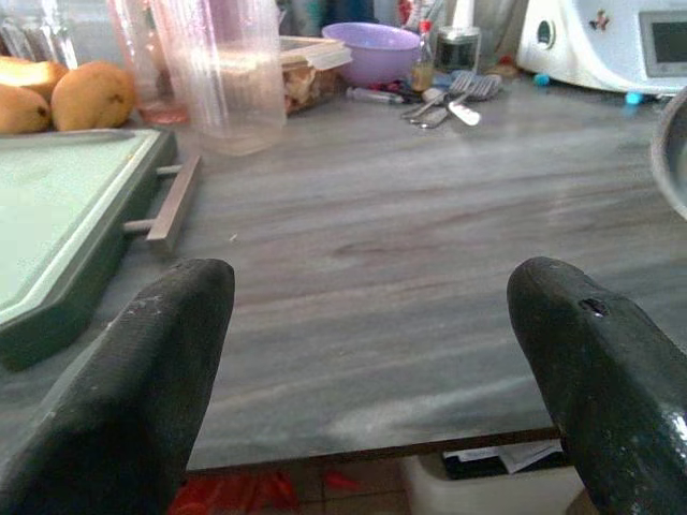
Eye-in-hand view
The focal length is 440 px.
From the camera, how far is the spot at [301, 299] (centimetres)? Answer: 23.0
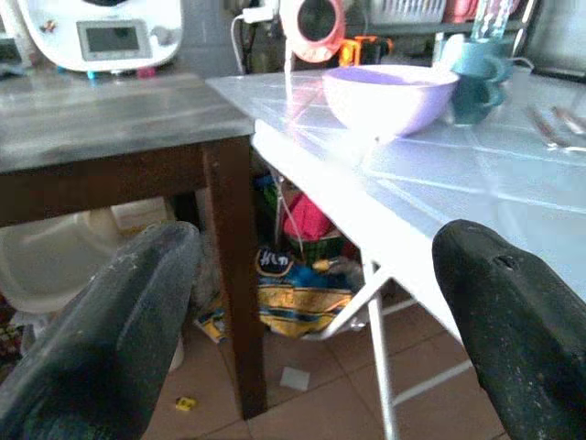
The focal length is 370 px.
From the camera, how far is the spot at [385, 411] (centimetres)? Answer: 76.3
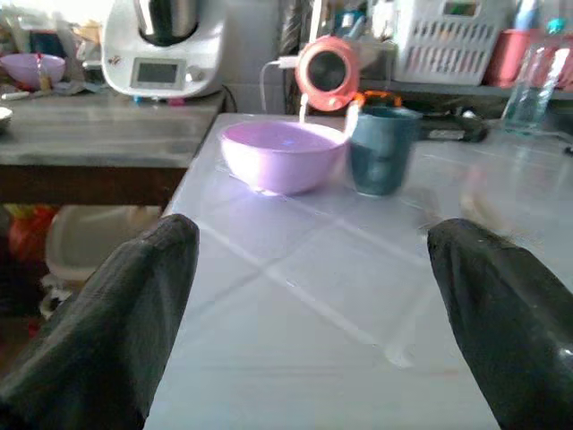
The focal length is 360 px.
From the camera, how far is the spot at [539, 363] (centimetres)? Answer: 6.0
